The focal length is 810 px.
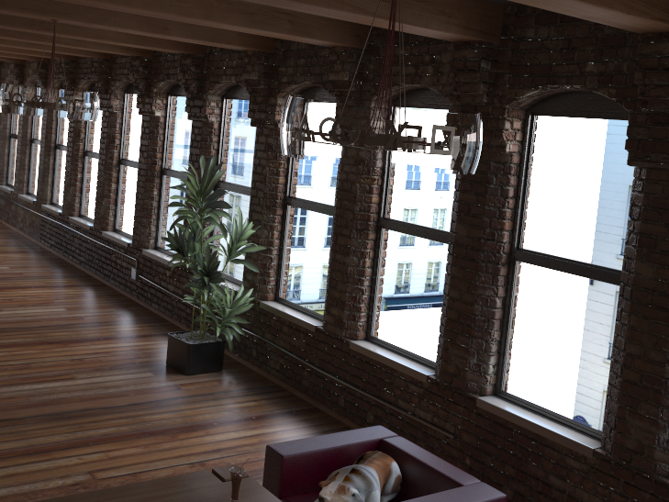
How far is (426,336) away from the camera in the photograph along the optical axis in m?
6.41

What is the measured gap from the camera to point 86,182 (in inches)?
495

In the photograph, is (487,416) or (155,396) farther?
(155,396)

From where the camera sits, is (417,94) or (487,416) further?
(417,94)

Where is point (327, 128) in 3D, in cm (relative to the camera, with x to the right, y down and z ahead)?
(-3, -44, 291)

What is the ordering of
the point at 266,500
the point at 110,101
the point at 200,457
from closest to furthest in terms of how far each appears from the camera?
the point at 266,500, the point at 200,457, the point at 110,101

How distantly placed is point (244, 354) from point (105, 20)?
3536 millimetres

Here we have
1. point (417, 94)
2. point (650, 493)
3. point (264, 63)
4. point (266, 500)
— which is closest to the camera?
point (266, 500)

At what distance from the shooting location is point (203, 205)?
25.0 ft

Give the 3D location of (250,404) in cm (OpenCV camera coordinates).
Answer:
(-73, 132, 719)

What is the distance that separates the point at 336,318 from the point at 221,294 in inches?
49.9

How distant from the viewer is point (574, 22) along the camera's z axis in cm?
496

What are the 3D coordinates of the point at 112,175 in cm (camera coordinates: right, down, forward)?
(-315, -107, 1147)

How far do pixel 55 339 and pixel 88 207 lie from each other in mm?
4370

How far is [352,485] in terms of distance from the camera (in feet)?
14.4

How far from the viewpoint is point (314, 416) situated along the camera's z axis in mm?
7052

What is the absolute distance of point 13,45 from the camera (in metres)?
10.5

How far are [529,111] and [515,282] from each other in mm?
1180

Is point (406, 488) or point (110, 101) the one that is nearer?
point (406, 488)

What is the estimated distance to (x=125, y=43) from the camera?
27.5 feet

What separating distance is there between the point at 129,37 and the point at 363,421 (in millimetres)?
4644

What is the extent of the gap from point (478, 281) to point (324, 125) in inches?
121

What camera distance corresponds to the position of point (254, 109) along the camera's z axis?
318 inches
